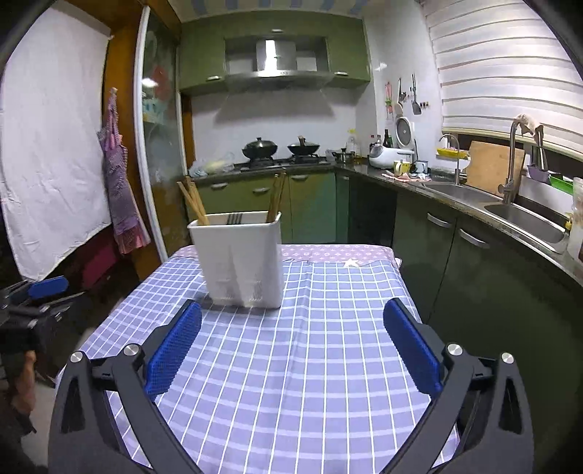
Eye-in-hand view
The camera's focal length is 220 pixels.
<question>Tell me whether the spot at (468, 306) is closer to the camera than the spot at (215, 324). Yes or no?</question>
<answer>no</answer>
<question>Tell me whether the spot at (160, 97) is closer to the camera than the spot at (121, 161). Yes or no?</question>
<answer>no</answer>
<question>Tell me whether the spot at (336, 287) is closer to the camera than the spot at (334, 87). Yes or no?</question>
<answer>yes</answer>
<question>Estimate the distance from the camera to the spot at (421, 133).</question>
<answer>~132.2 cm</answer>
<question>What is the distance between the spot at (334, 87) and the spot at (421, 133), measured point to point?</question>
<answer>~117.7 cm</answer>
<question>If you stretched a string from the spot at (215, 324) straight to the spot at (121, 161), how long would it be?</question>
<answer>~121.5 cm</answer>
